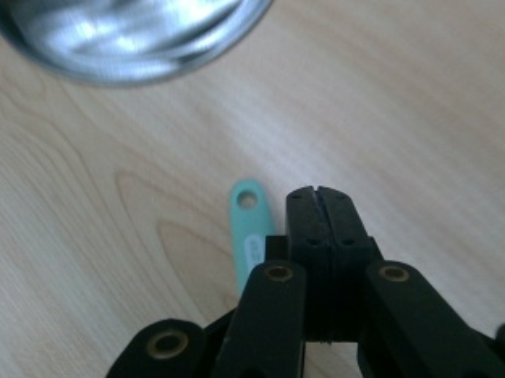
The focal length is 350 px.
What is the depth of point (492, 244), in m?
0.135
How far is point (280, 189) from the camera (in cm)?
14.1
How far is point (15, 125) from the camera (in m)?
0.149
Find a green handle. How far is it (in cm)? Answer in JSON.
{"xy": [248, 231], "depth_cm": 13.1}
